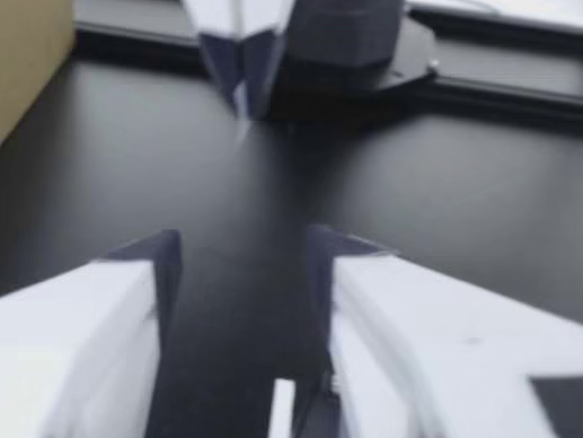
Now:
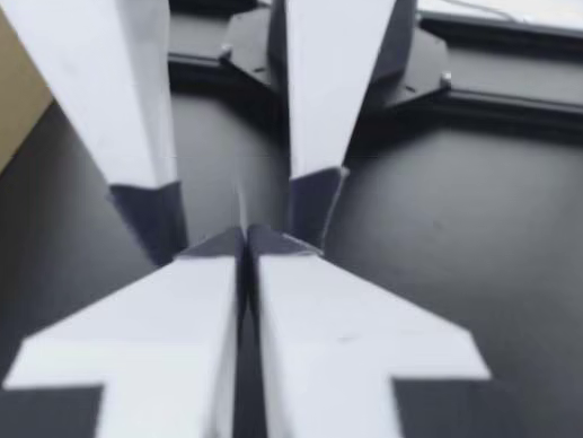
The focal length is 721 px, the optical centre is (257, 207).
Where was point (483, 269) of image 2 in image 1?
[467, 245]
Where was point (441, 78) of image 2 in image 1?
[428, 65]
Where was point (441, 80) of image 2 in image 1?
[428, 67]
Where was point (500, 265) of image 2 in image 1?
[483, 242]
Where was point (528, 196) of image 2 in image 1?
[511, 179]
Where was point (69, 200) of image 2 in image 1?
[64, 173]
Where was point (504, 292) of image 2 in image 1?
[487, 267]
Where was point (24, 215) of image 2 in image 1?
[20, 186]
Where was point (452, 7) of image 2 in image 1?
[440, 0]
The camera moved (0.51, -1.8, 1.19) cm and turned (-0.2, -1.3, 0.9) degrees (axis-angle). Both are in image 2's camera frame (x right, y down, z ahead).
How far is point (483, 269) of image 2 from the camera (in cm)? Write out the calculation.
In image 1: (467, 245)
Lens distortion: small
With the camera's turn undone = (467, 245) rotated by (0.2, 1.3, -0.9) degrees = (485, 239)
Parallax in y = 239 − 269 = -30 px
Pixels from centre = 239 − 207 = 32 px
Depth = (focal length × move down − pixels from centre × move ahead) ÷ parallax = (721 × (-1.8) − 32 × 1.19) ÷ (-30) = (-1297.8 − 38.08) ÷ (-30) = -1335.88 ÷ (-30) = 44.5 cm
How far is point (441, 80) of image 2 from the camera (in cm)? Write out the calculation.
In image 1: (428, 67)
Lens distortion: small
With the camera's turn undone = (428, 67) rotated by (0.2, 1.3, -0.9) degrees = (443, 61)
Parallax in y = 61 − 80 = -19 px
Pixels from centre = 61 − 207 = -146 px
Depth = (focal length × move down − pixels from centre × move ahead) ÷ parallax = (721 × (-1.8) − (-146) × 1.19) ÷ (-19) = (-1297.8 − (-173.74)) ÷ (-19) = -1124.06 ÷ (-19) = 59.2 cm
